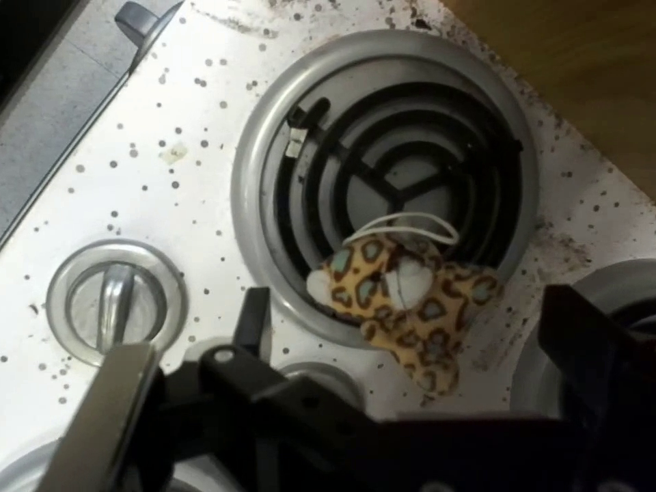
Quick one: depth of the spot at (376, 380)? about 23.6 centimeters
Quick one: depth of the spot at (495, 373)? about 24.8 centimeters
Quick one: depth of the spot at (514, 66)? about 21.7 centimeters
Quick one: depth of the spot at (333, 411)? about 9.4 centimeters
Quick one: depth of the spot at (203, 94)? about 20.2 centimeters
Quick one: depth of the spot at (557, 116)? about 23.1 centimeters
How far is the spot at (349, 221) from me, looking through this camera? about 21.0 centimeters
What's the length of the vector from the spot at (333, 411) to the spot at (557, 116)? about 19.4 centimeters
